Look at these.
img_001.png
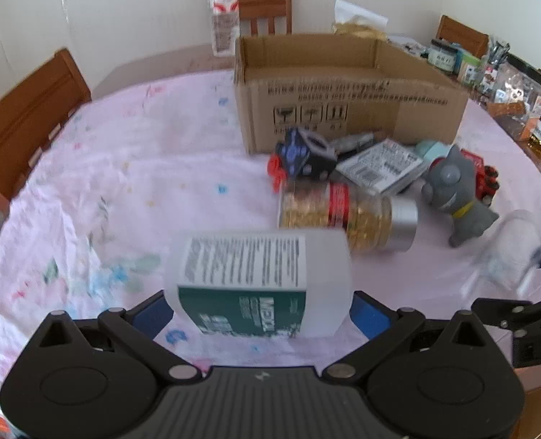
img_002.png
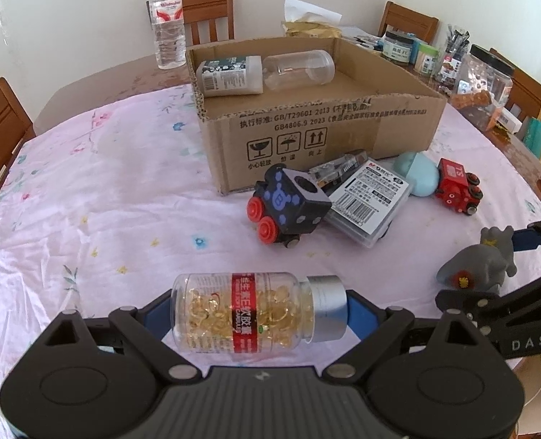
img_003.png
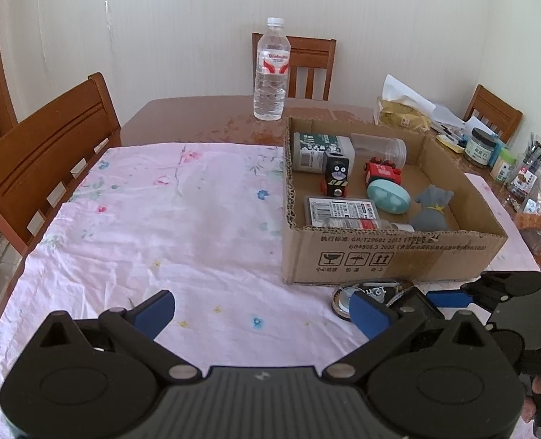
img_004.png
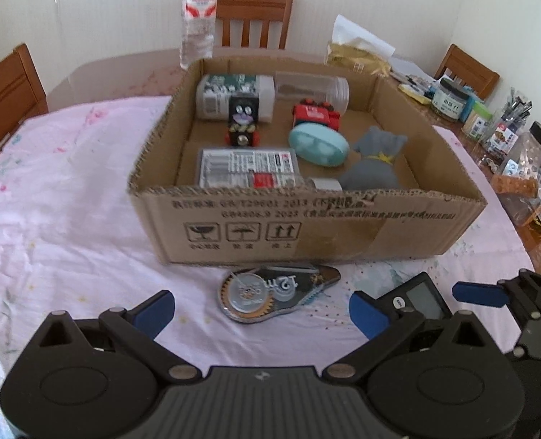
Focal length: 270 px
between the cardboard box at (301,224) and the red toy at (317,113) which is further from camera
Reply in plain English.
Farther: the red toy
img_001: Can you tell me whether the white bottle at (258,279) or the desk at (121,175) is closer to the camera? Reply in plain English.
The nearer one is the white bottle.
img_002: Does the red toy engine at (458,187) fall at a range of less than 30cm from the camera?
Yep.
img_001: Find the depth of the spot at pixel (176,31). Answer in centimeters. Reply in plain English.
The depth is 100.5cm.
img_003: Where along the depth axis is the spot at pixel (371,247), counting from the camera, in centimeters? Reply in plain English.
Its depth is about 21.2cm.
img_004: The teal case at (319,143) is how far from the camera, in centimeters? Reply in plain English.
Maybe 23.3cm.
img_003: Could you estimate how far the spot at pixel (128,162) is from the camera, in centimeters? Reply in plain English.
That's 38.7cm.
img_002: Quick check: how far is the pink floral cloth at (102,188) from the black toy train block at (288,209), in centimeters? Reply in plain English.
Estimated: 18.9cm.
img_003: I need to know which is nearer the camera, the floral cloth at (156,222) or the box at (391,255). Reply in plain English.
Should be the box.
